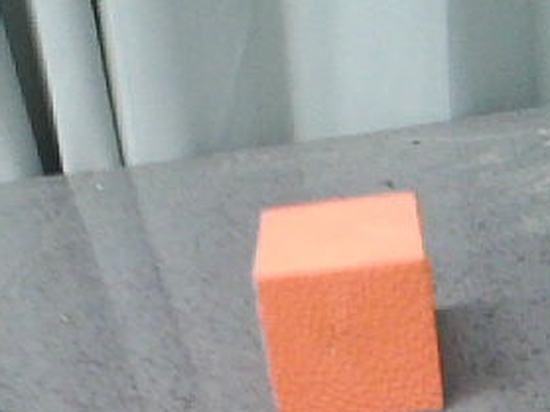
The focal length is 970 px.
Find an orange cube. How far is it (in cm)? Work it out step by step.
Position in the image: (343, 274)
Opposite edges: (261, 320), (432, 298)
Span in pixels = √((432 - 261)² + (320 - 298)²) = 172 px
Actual span ≈ 5.7 cm
Distance = focal length · actual span / span in pixels = 970 · 5.7 / 172 = 32.1 cm
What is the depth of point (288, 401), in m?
0.344
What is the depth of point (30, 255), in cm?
55.2
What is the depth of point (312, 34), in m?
0.650
